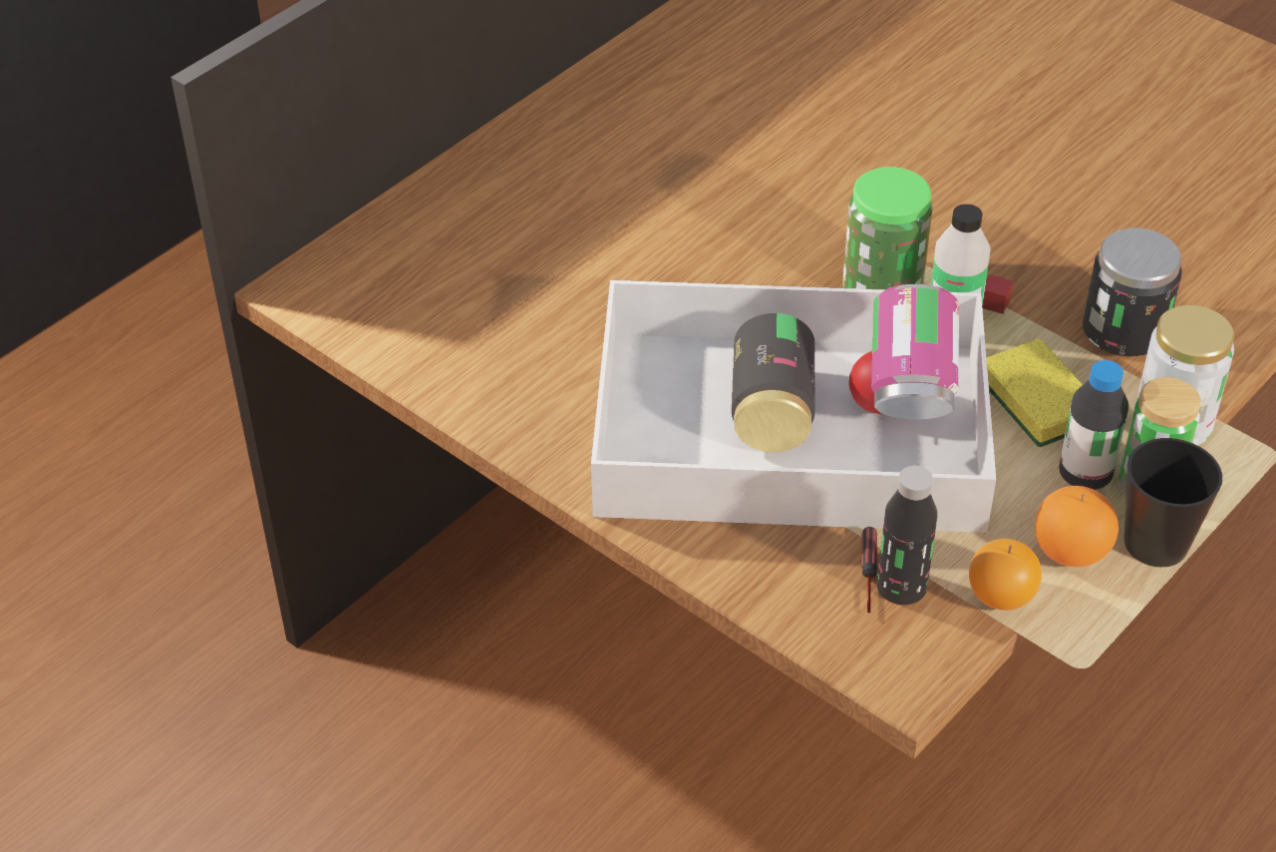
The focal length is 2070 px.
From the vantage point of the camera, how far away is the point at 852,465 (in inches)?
80.79

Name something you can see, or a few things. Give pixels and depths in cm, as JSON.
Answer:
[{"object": "sponge", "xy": [1034, 389], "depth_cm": 208.9}]

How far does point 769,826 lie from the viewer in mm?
2476

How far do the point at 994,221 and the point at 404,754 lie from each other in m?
0.962

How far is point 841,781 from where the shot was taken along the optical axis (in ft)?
8.267

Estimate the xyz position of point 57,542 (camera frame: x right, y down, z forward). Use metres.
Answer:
(-0.784, 0.157, 2.799)

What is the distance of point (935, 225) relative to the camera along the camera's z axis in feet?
7.583

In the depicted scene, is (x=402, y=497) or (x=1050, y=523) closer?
(x=1050, y=523)

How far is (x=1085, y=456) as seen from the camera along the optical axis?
200.0cm

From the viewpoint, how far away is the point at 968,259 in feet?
6.906

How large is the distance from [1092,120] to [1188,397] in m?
0.598

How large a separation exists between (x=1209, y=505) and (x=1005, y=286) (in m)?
0.396

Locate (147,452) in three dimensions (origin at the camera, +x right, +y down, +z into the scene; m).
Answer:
(-0.690, 0.037, 2.915)

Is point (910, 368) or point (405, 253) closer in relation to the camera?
point (910, 368)

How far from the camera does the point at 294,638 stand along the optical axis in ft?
8.709

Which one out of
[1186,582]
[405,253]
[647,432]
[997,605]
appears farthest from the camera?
[1186,582]

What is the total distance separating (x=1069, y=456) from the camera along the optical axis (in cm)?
201.7

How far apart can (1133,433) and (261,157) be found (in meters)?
0.934
